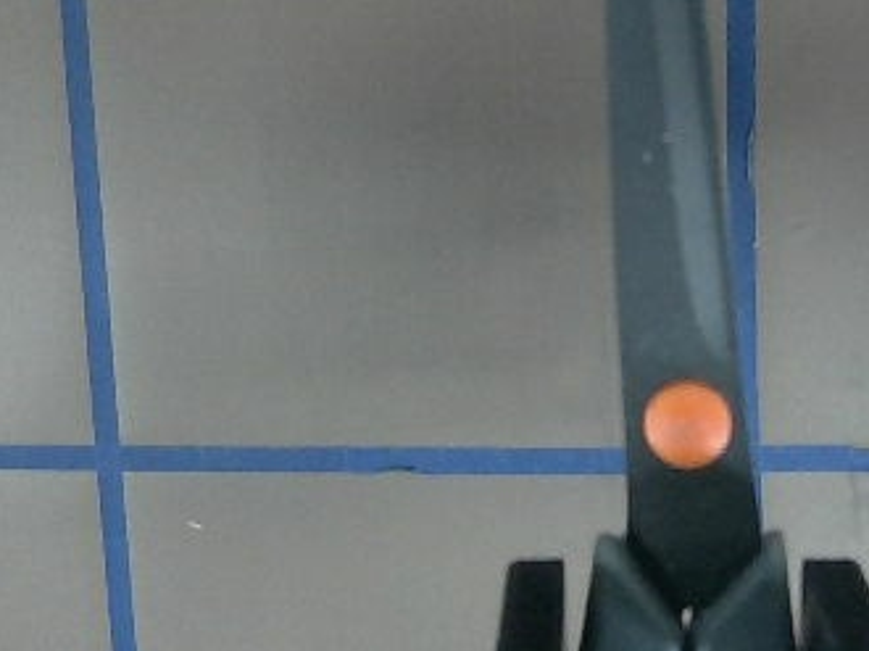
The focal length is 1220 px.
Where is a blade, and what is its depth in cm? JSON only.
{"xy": [693, 517], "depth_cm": 14.6}
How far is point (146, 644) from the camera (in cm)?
47.4
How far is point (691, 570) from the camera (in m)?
0.147
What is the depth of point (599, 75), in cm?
43.8
